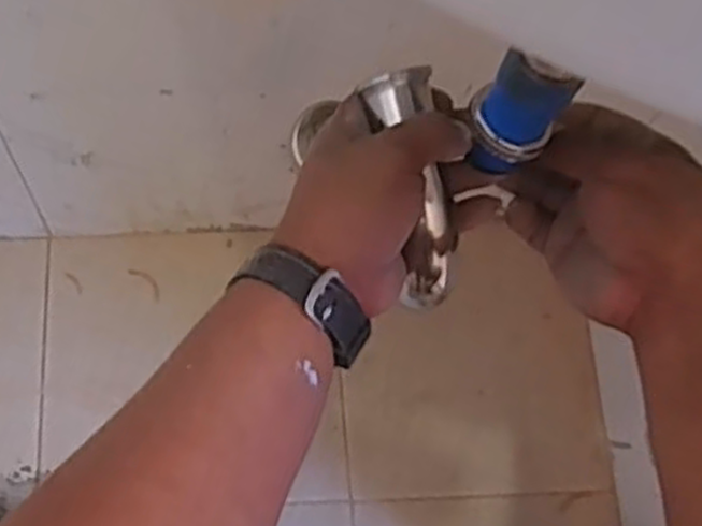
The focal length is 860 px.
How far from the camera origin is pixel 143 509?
0.304 meters

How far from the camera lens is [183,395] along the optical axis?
0.340 m

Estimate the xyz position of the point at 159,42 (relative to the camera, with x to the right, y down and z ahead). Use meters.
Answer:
(-0.139, -0.159, 0.610)

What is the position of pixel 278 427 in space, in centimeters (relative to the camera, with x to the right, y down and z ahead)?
(-3.1, 6.9, 35.8)

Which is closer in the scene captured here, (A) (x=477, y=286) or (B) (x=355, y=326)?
(B) (x=355, y=326)

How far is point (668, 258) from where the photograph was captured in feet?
1.293

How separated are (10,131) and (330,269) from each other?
1.420 ft

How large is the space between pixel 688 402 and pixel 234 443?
7.52 inches

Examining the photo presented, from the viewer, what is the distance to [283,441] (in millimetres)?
360

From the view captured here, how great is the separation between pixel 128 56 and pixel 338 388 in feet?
1.301

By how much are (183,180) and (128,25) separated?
230 mm

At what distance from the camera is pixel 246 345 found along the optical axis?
0.355m

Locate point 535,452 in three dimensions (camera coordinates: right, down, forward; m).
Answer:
(0.180, 0.189, 0.877)

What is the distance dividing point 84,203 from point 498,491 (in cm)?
49.7

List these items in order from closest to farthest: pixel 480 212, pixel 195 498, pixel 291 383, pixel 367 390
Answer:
pixel 195 498, pixel 291 383, pixel 480 212, pixel 367 390

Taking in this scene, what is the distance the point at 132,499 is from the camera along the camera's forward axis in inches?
11.96

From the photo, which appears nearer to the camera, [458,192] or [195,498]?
[195,498]

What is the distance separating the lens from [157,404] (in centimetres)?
34.2

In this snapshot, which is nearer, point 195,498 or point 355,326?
point 195,498

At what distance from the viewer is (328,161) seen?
15.94 inches

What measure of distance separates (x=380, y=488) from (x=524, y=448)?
0.151 meters

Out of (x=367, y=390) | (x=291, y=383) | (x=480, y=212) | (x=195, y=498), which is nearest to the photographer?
(x=195, y=498)

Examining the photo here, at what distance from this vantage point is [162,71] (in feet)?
2.104
